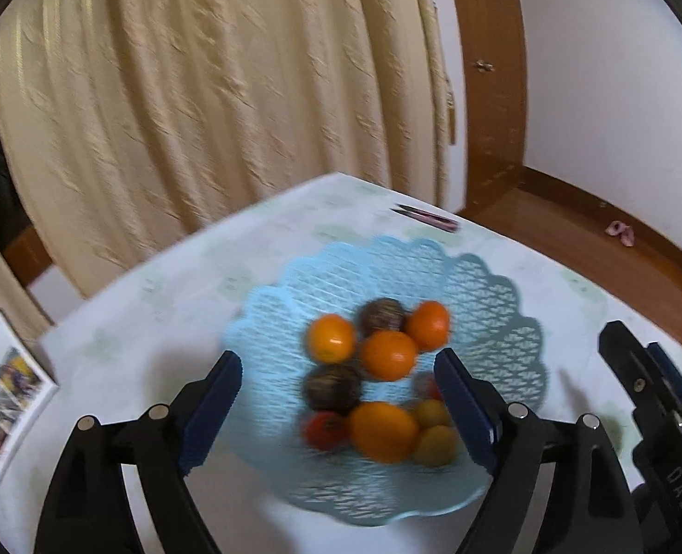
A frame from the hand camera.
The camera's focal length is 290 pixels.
In camera coordinates, the surface at 105,316 has a depth of 0.31 m.
In camera coordinates, the surface at 361,105 has a depth of 0.68 m.
In camera coordinates, the surface at 503,327 has a depth of 0.18 m.
In camera coordinates, the surface at 188,241 has a depth of 0.39 m.
In camera coordinates, the surface at 146,291 has a depth of 0.34 m.
In camera coordinates, the surface at 473,361 has a depth of 0.19 m.
The distance from the surface at 361,105 to the surface at 473,361 is 0.72 m.
